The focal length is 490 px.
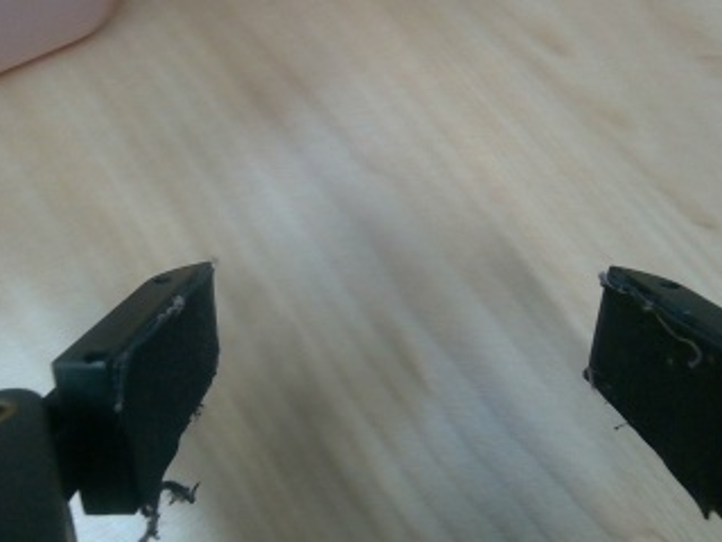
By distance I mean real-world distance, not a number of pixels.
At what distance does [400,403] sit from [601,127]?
0.409 feet

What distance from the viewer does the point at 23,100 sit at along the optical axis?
0.13m

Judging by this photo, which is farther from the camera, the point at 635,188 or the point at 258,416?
the point at 635,188

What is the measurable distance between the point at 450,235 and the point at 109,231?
0.316 feet

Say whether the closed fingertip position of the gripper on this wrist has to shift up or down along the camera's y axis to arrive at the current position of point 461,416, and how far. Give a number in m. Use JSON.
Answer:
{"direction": "down", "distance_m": 0.034}

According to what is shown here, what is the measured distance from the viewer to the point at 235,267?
0.436 feet

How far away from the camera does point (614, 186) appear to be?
172mm

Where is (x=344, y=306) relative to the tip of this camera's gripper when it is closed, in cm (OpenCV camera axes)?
(-1.2, 0.3, 2.5)

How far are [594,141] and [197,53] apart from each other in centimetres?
13.7

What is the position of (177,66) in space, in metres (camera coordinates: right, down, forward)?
(-0.055, -0.061, 0.144)

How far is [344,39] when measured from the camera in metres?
0.16

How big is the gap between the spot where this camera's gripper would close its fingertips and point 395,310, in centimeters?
2.9

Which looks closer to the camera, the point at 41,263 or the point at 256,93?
the point at 41,263

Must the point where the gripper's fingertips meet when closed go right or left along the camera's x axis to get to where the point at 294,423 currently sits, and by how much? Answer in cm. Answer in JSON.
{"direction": "left", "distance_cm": 2.5}

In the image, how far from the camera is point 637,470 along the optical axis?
0.479 ft

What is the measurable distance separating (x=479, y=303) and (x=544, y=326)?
0.88 inches

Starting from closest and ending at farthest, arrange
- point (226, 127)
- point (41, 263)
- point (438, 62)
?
point (41, 263) → point (226, 127) → point (438, 62)

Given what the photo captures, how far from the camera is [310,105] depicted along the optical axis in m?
0.15

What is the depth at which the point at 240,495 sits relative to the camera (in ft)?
0.39

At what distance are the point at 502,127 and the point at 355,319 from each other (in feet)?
0.28

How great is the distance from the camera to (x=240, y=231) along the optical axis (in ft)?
0.45

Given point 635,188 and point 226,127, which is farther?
point 635,188

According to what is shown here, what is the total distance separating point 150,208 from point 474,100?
0.11 m

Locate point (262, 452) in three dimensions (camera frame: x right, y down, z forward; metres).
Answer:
(-0.025, 0.045, 0.122)

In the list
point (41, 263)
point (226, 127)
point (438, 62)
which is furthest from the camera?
point (438, 62)

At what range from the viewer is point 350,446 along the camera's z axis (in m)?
0.13

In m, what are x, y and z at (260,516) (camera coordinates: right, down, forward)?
(-0.024, 0.060, 0.118)
